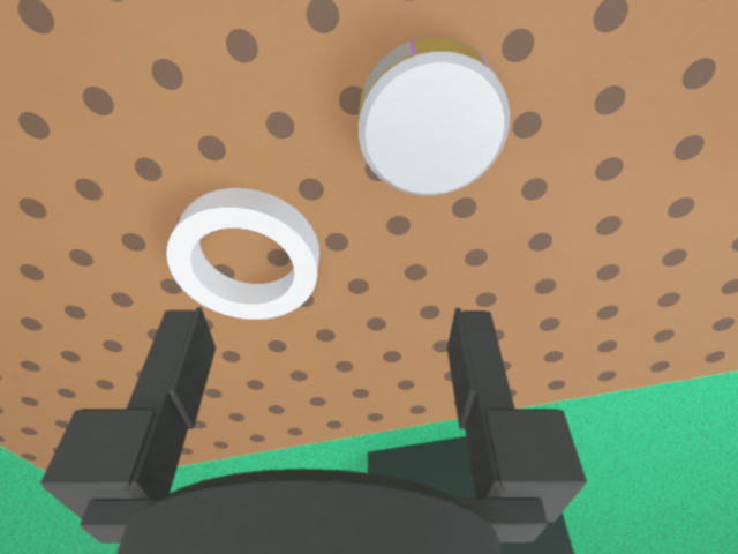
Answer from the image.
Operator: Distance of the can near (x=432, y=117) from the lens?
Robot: 25.6 cm.
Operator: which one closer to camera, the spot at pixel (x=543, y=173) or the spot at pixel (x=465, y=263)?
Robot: The spot at pixel (x=543, y=173).
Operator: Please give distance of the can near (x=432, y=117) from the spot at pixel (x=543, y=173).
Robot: 10.6 cm.
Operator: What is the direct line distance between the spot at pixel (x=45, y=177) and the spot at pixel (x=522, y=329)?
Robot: 39.4 cm.
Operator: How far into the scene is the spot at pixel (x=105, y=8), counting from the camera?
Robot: 25.2 cm.
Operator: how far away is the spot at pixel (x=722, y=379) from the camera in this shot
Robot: 170.2 cm.
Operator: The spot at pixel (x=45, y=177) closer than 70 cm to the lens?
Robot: Yep.
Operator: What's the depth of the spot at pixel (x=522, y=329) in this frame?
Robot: 42.6 cm.
